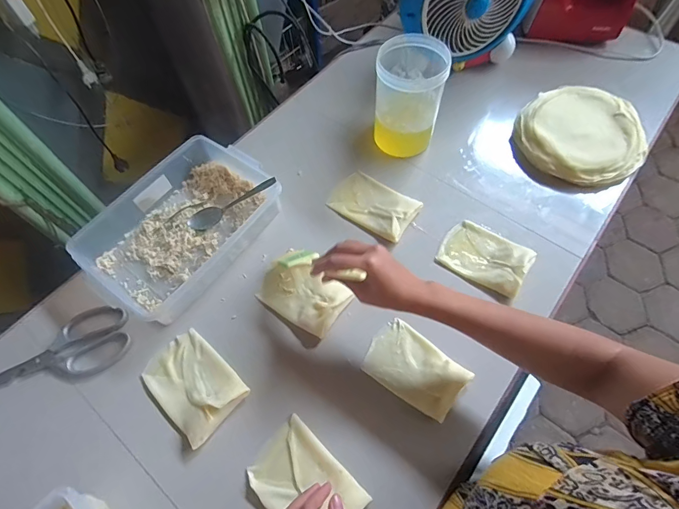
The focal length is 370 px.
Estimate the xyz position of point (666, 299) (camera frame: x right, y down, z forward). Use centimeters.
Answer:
(122.6, 16.8, 140.2)

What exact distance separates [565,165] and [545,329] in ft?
1.182

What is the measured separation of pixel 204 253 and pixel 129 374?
0.652ft

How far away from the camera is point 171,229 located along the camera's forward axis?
60.9 centimetres

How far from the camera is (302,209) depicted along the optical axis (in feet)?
2.084

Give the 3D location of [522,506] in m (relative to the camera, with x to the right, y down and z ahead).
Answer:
(0.123, 0.169, 0.251)

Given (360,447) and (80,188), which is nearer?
(360,447)

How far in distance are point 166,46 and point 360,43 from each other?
490 millimetres

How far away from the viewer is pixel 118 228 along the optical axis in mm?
598

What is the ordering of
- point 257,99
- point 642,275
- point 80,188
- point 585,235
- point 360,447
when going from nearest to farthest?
point 360,447 < point 585,235 < point 80,188 < point 257,99 < point 642,275

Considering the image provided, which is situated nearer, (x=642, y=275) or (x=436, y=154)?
(x=436, y=154)

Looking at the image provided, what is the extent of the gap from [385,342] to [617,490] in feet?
1.036

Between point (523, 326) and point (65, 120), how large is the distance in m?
1.026

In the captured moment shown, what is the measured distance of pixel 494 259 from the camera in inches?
22.32

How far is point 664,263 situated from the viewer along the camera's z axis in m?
1.461

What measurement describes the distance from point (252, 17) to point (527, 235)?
2.399 feet

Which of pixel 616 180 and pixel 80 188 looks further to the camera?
pixel 80 188

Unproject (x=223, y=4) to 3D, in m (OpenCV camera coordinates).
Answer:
(-0.235, -0.507, 0.758)

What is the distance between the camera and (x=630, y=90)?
30.58 inches

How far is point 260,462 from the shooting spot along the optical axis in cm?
46.1

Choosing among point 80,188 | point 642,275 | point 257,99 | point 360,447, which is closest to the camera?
point 360,447

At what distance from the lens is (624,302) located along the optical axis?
1.401 metres

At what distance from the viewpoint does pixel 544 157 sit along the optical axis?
636 millimetres
